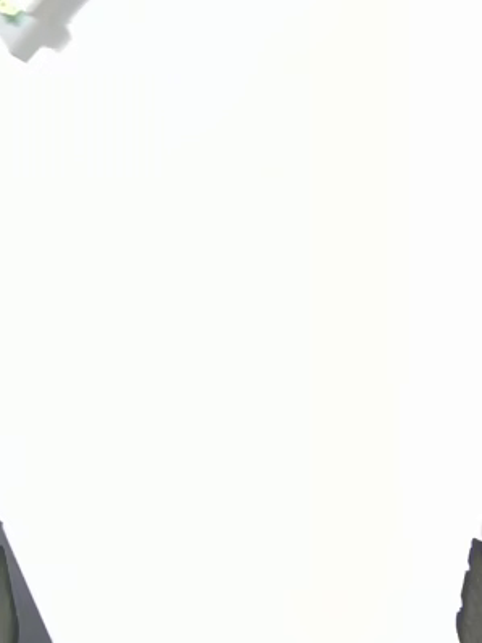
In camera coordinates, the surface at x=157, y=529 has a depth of 16.4 in.
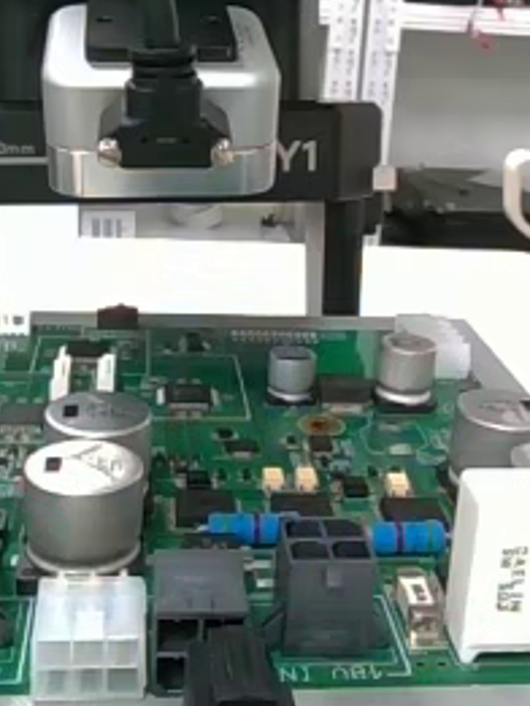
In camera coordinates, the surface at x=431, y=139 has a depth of 111.7 in.
